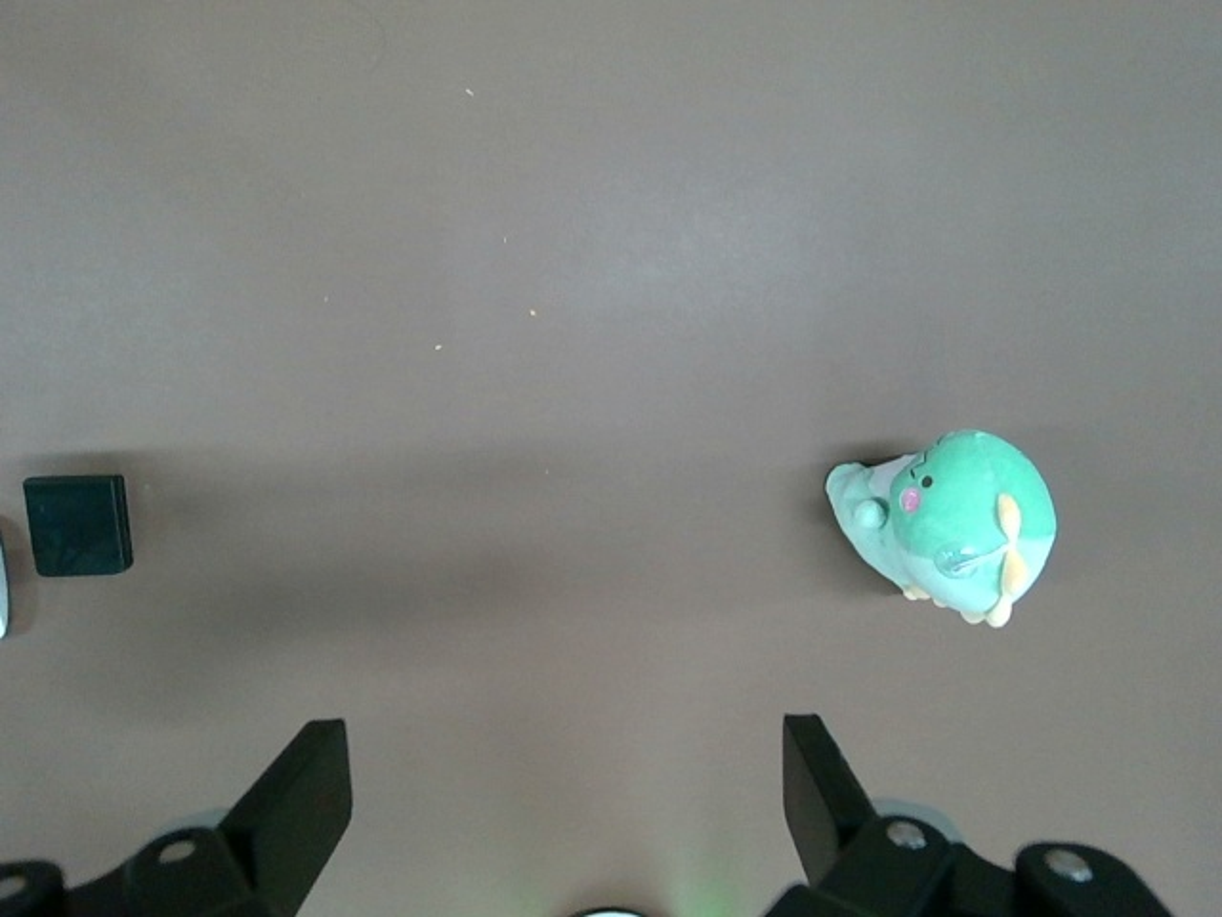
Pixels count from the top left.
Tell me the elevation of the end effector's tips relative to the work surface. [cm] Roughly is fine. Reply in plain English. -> The drop is 47 cm.
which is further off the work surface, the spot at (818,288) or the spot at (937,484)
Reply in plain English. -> The spot at (937,484) is higher.
